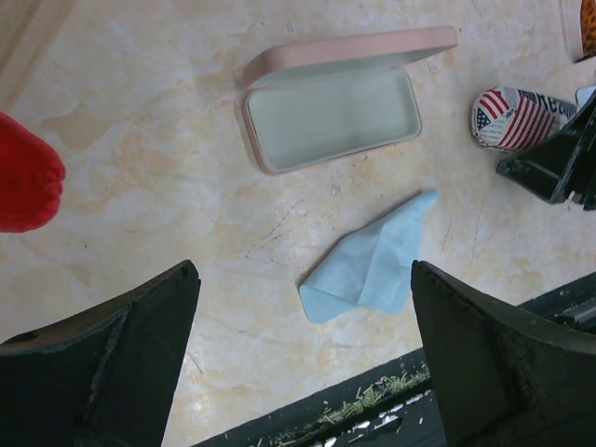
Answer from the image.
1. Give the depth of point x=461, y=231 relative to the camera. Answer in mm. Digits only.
373
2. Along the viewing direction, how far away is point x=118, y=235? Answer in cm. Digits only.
25.6
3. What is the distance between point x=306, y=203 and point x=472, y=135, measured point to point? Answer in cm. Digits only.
20.7
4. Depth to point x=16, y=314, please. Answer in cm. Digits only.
23.2
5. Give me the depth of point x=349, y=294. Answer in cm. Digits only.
30.6
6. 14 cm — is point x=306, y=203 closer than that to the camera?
No.
